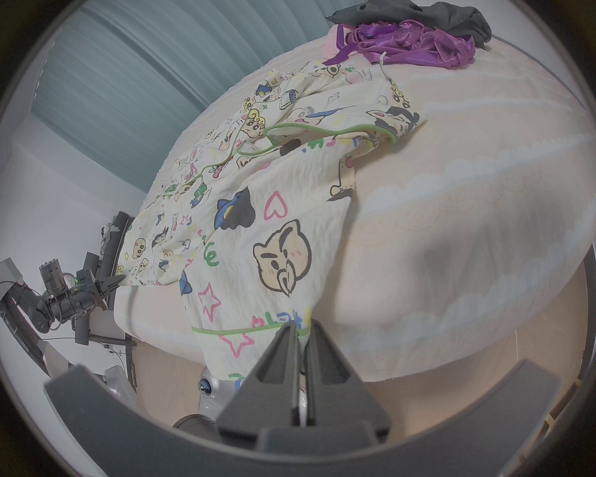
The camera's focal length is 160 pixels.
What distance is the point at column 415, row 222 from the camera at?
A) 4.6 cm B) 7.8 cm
B)

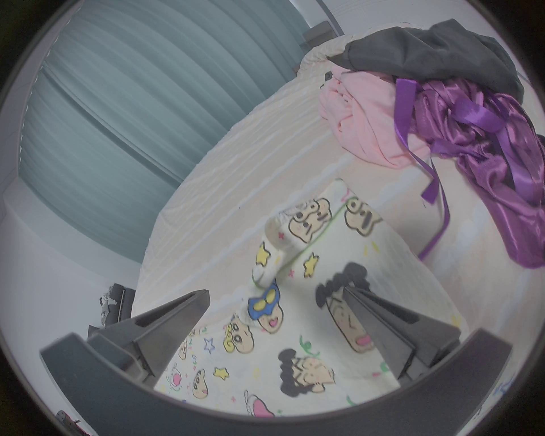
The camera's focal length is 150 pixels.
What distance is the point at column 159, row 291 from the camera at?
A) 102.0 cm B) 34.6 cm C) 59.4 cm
B)

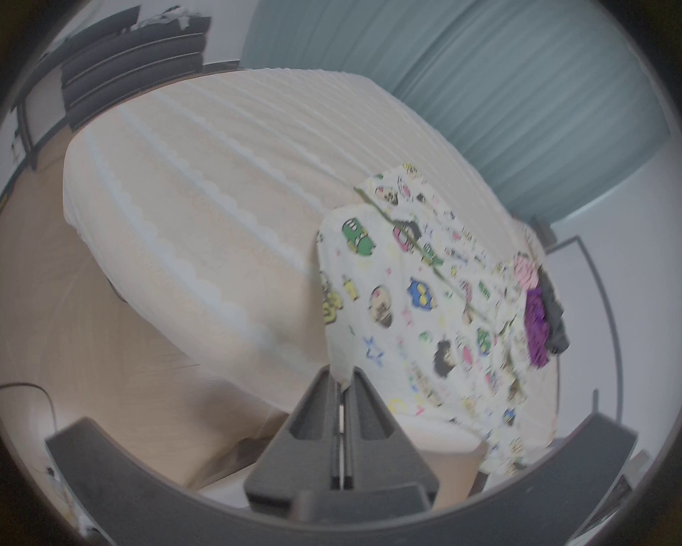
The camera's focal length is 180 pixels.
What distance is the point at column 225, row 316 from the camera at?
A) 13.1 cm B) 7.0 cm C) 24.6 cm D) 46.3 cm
A)

